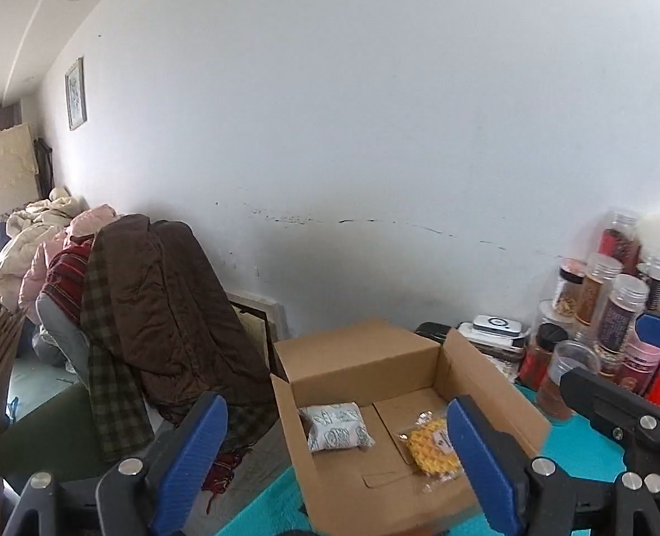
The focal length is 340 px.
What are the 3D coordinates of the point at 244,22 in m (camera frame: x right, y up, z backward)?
(-0.209, 0.616, -0.668)

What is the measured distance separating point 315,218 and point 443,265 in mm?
310

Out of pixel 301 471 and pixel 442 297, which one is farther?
pixel 442 297

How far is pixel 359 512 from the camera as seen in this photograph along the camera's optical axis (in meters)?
0.320

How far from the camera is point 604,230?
1.415ft

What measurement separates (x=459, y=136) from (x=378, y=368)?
416 mm

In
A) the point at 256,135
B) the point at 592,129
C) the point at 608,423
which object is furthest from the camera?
the point at 256,135

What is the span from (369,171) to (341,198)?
0.090 m

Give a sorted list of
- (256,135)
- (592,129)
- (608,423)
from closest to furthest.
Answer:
1. (608,423)
2. (592,129)
3. (256,135)

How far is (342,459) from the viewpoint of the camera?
39.3 centimetres

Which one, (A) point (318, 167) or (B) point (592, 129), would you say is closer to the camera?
(B) point (592, 129)

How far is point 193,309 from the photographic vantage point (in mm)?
800

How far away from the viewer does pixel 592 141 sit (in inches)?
16.16

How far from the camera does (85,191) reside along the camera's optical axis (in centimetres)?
155.3

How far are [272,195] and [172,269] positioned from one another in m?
0.302

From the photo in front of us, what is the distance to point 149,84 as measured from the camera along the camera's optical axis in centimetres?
93.2

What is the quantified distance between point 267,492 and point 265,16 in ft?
3.014

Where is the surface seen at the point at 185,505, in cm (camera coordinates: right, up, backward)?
(-3.8, -6.0, -6.7)

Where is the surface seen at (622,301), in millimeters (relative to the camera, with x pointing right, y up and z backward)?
(395, -32, -335)

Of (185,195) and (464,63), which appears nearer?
(464,63)

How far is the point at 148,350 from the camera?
2.143 feet

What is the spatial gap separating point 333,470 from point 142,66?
1.301 metres

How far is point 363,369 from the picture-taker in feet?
1.475
